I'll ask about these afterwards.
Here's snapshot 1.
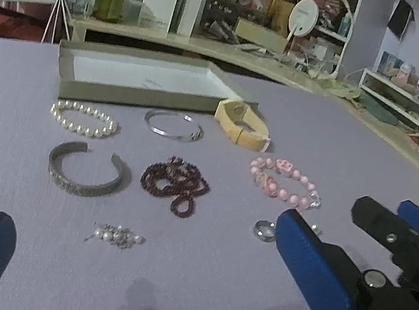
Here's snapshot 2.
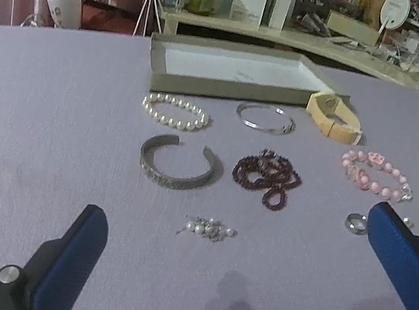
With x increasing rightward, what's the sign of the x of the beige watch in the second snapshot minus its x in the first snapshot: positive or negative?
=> positive
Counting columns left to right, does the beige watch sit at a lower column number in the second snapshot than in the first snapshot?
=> no
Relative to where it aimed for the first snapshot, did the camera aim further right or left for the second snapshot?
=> left
